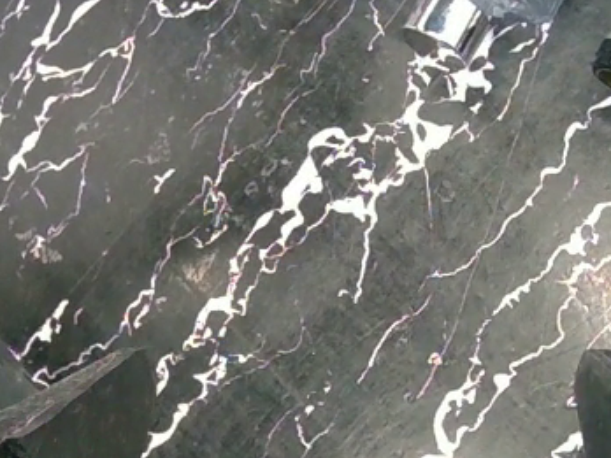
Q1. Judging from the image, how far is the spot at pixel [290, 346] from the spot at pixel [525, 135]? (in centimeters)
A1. Looks like 15.2 centimeters.

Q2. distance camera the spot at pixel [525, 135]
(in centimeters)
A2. Estimated at 35.2 centimeters.

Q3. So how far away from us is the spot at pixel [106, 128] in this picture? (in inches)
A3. Estimated at 17.9 inches.

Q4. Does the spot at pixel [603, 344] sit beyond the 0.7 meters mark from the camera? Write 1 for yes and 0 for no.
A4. 0

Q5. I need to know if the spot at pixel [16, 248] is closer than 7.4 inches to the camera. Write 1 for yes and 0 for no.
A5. 0

